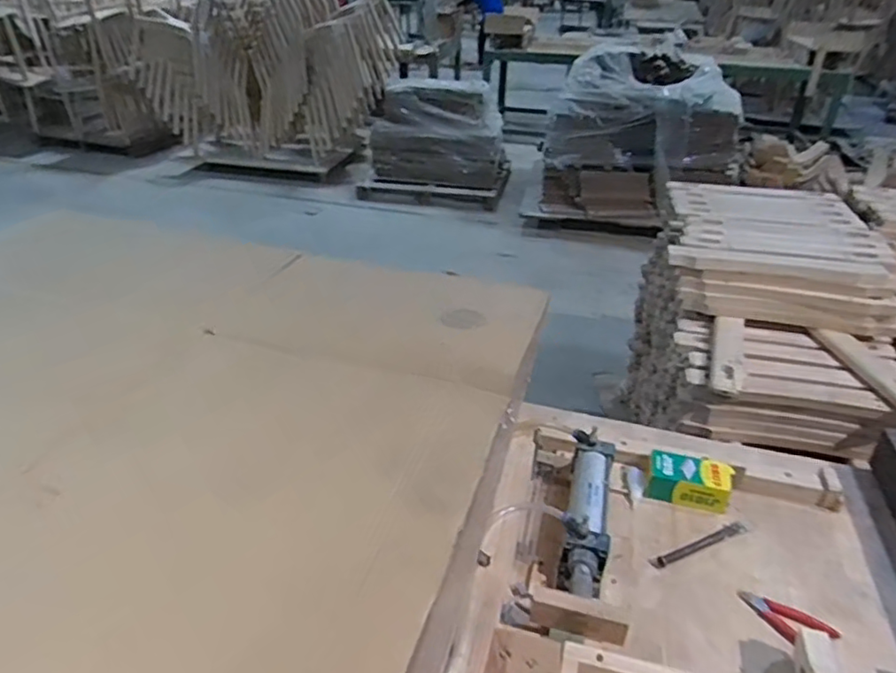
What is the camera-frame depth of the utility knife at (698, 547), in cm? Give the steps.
Edge pixels: (652, 564), (743, 525)
Real size across the view ≈ 14.7 cm
Size in the image = √((743 − 652)² + (564 − 525)²) = 99 px
Focal length ≈ 610 px
Distance = focal length × real size ÷ size in the image = 610 × 14.7 ÷ 99 = 90.6 cm
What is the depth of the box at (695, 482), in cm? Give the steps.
Edge pixels: (648, 472), (732, 489)
Real size across the view ≈ 13.6 cm
Size in the image = √((732 − 648)² + (489 − 472)²) = 86 px
Distance = focal length × real size ÷ size in the image = 610 × 13.6 ÷ 86 = 96.5 cm
